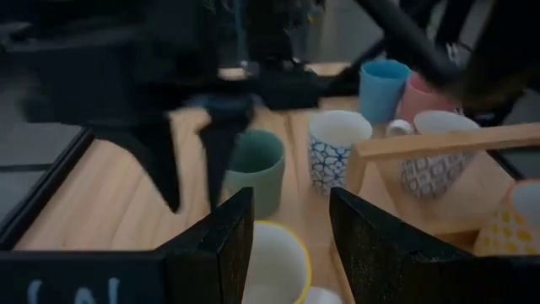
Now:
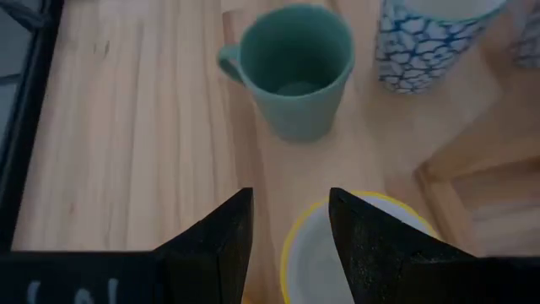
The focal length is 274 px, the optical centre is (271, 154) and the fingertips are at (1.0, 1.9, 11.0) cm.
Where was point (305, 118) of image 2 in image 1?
[256, 193]
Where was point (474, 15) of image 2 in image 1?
[347, 144]
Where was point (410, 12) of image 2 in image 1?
[316, 139]
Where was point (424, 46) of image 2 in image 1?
[328, 159]
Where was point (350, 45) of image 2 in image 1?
[283, 150]
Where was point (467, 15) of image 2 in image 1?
[344, 144]
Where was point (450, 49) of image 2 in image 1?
[343, 163]
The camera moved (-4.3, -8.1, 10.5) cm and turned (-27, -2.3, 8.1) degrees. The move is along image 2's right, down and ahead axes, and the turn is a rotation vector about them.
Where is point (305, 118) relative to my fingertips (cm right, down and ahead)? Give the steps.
Same point in image 1: (256, 193)
Lens distortion: small
Corrected for the turn = (256, 193) rotated by (27, 2.3, -8.1) degrees = (263, 62)
Parallax in y = 62 − 118 = -56 px
Pixels from centre = 62 − 154 = -92 px
Depth = (focal length × move down − pixels from centre × move ahead) ÷ parallax = (274 × (-8.1) − (-92) × 10.5) ÷ (-56) = (-2219.4 − (-966)) ÷ (-56) = -1253.4 ÷ (-56) = 22.4 cm
Right of the camera = (x − centre x) × depth ÷ focal length = (305 − 271) × 22.4 ÷ 274 = 2.8 cm
Down from the camera = (y − centre y) × depth ÷ focal length = (118 − 154) × 22.4 ÷ 274 = -2.9 cm
Offset = (right, down, depth) − fingertips = (2.8, -2.9, 22.4) − (1.0, 1.9, 11.0) = (1.8, -4.8, 11.4) cm
Between the fingers? no
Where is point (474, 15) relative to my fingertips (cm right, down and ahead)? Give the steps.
Same point in image 1: (347, 144)
Lens distortion: small
Corrected for the turn = (347, 144) rotated by (27, 2.3, -8.1) degrees = (359, -14)
Parallax in x = 359 − 474 = -115 px
Pixels from centre = 359 − 271 = 88 px
Depth = (focal length × move right − pixels from centre × move ahead) ÷ parallax = (274 × (-4.3) − 88 × 10.5) ÷ (-115) = (-1178.2 − 924) ÷ (-115) = -2102.2 ÷ (-115) = 18.3 cm
Right of the camera ≈ 13.7 cm
Down from the camera ≈ -9.4 cm
Offset = (right, down, depth) − fingertips = (13.7, -9.4, 18.3) − (1.0, 1.9, 11.0) = (12.7, -11.3, 7.3) cm
Between the fingers? no
